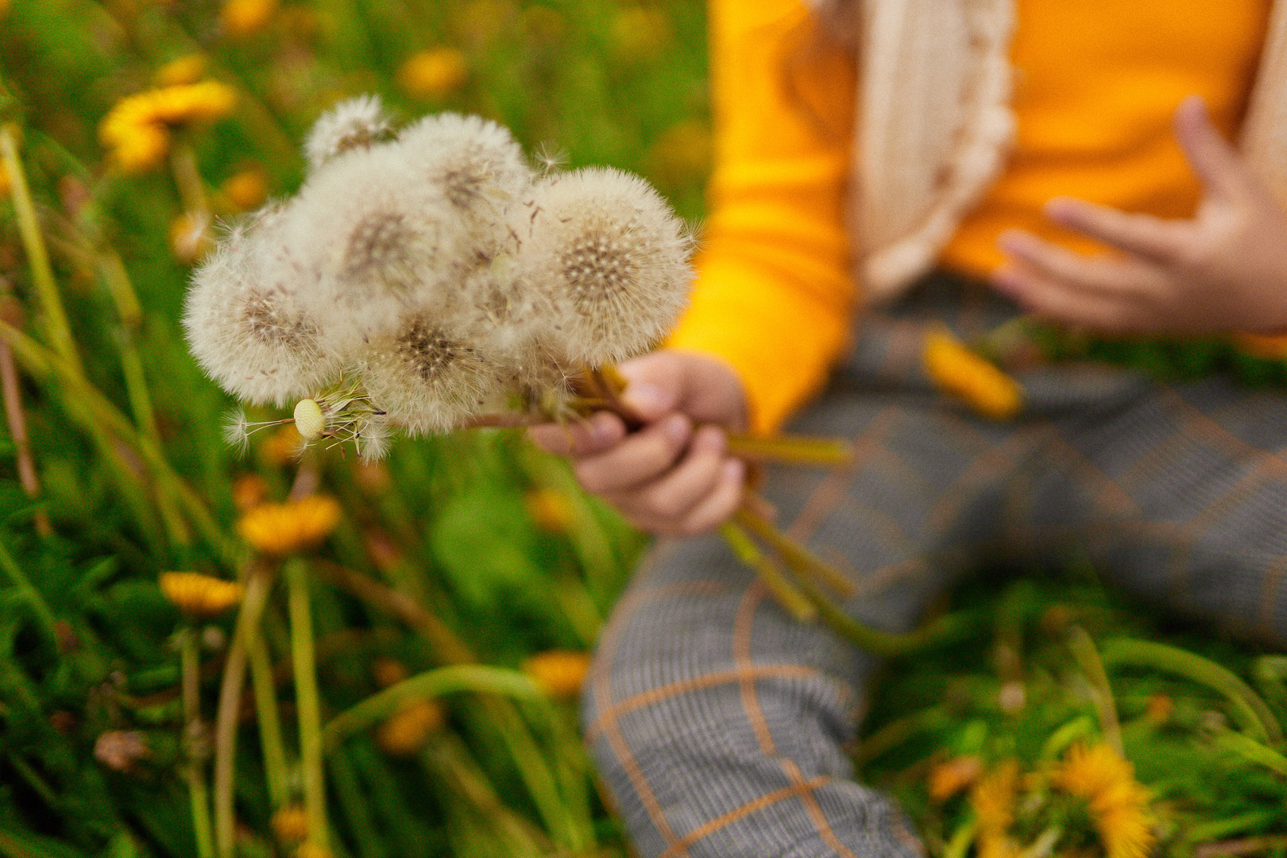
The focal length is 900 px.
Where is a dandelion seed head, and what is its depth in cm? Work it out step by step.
Location: (375, 246)
Opposite edges: (369, 151), (377, 334)
Size in the image = sqrt((377 - 369)**2 + (334 - 151)**2) = 183 px
Actual size ~ 4.3 cm
Distance = focal length * actual size / size in the image = 900 * 4.3 / 183 = 21.1 cm
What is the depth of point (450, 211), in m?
0.21
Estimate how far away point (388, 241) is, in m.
0.21
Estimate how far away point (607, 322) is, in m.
0.25
